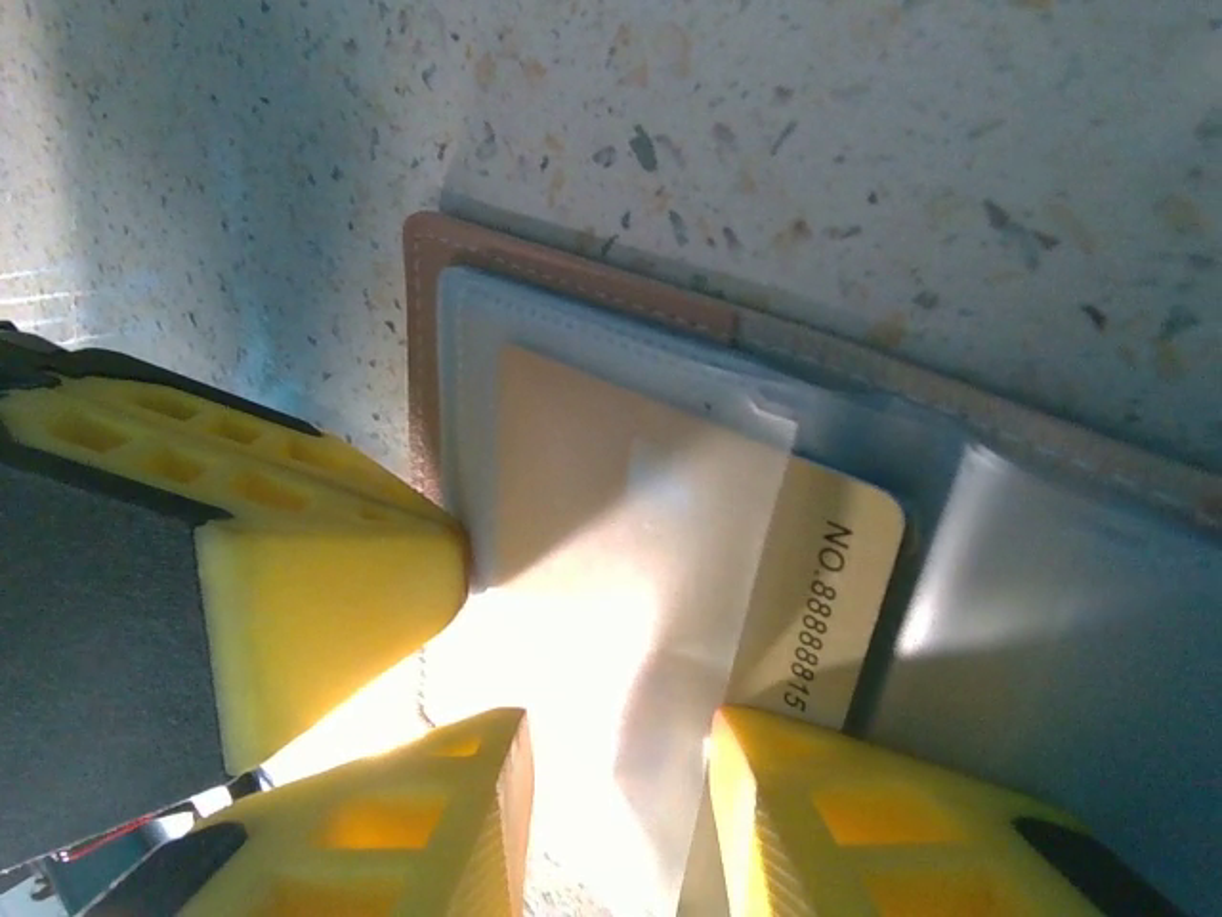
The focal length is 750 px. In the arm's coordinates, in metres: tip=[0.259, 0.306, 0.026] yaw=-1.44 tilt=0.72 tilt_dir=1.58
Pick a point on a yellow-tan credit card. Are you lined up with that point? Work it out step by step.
Yellow-tan credit card: pixel (825, 593)
Going straight down, the gripper lands at: (664, 710)
Offset right in the image ≈ 0.021 m
Offset up in the image ≈ 0.027 m
Image right, in the arm's axes = (cos(yaw), sin(yaw)) = (cos(-1.44), sin(-1.44)) = (0.130, -0.991)
Image up, in the arm's axes = (-sin(yaw), cos(yaw)) = (0.991, 0.130)
Move = offset right × image right + offset up × image up = 0.021 × (0.130, -0.991) + 0.027 × (0.991, 0.130) = (0.029, -0.017) m
Target = tip + move = (0.259, 0.306) + (0.029, -0.017) = (0.288, 0.289) m
Distance to move = √(0.029² + (-0.017)²) = 0.034 m
Lined up (within 0.02 m)? 0.034 ≥ 0.02, so no
